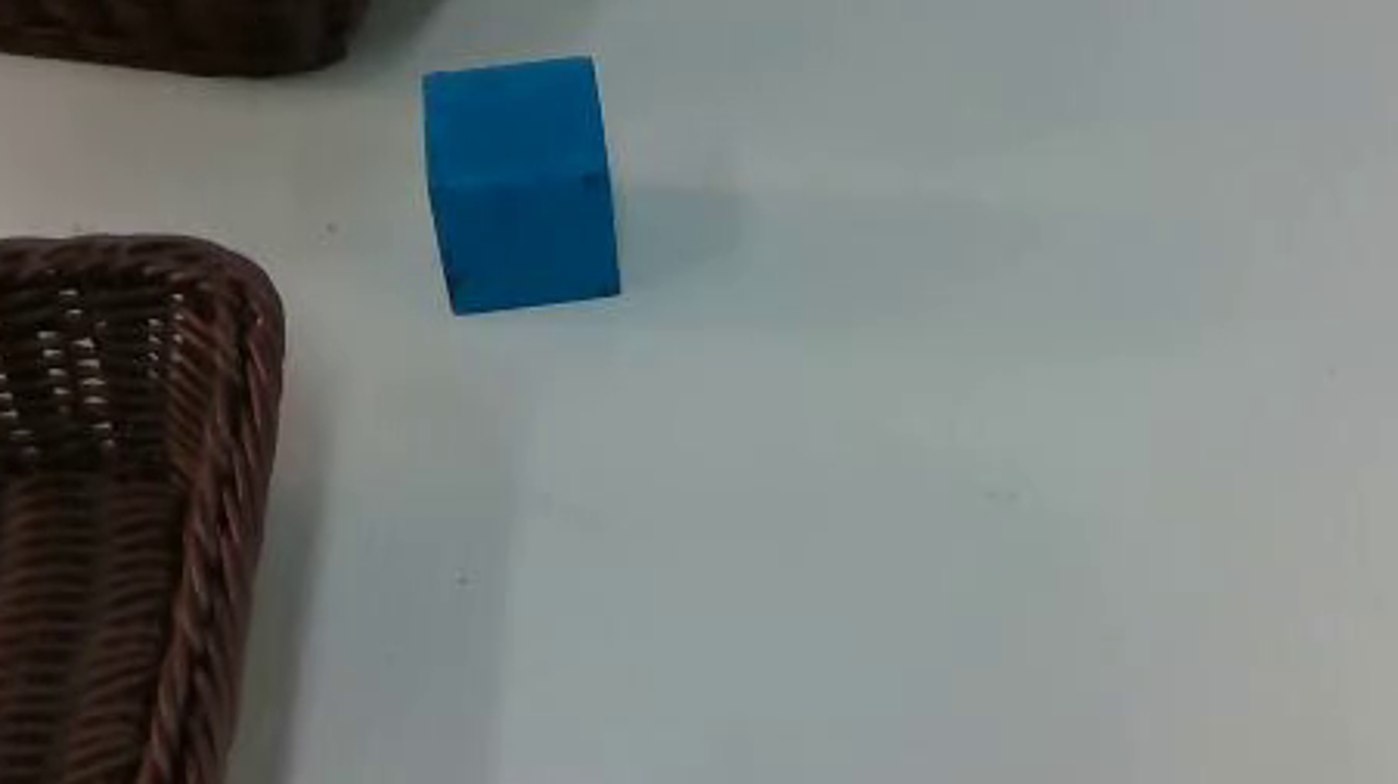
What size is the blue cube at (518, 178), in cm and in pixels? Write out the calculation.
Real size: about 6.7 cm
Edge pixels: (506, 65), (533, 305)
Size in the image = sqrt((533 - 506)^2 + (305 - 65)^2) = 242 px
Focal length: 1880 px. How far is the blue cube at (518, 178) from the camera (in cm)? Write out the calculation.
Distance = focal length * real size / size in the image = 1880 * 6.7 / 242 = 52.0 cm
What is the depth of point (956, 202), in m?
0.558
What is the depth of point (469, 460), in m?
0.501
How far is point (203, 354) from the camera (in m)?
0.456
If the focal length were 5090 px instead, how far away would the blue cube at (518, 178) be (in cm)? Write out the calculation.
Distance = focal length * real size / size in the image = 5090 * 6.7 / 242 = 140.9 cm
